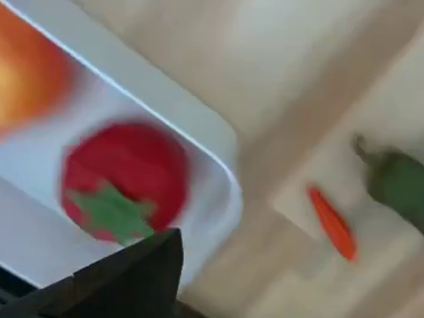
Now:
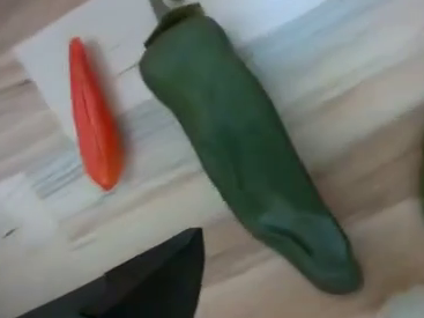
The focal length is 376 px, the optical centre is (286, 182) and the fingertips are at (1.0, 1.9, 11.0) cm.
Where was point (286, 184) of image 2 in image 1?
out of view
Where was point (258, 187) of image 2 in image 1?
out of view
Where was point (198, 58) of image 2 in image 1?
[409, 179]
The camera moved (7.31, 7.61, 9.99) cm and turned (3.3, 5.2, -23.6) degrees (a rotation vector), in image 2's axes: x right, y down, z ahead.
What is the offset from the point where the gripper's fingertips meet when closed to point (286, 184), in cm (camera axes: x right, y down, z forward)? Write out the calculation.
Same point in image 1: out of view, so can't triangulate
Depth ≈ 13.6 cm
Right of the camera = (x − centre x) × depth / focal length = (286 − 286) × 13.6 / 376 = 0.0 cm
Down from the camera = (y − centre y) × depth / focal length = (184 − 182) × 13.6 / 376 = 0.1 cm
Offset = (right, down, depth) − fingertips = (0.0, 0.1, 13.6) − (1.0, 1.9, 11.0) = (-1.0, -1.8, 2.6) cm
Between the fingers? no
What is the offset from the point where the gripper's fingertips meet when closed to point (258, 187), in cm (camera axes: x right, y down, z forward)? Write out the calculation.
Same point in image 1: out of view, so can't triangulate
Depth ≈ 13.6 cm
Right of the camera = (x − centre x) × depth / focal length = (258 − 286) × 13.6 / 376 = -1.0 cm
Down from the camera = (y − centre y) × depth / focal length = (187 − 182) × 13.6 / 376 = 0.2 cm
Offset = (right, down, depth) − fingertips = (-1.0, 0.2, 13.6) − (1.0, 1.9, 11.0) = (-2.0, -1.7, 2.6) cm
Between the fingers? no
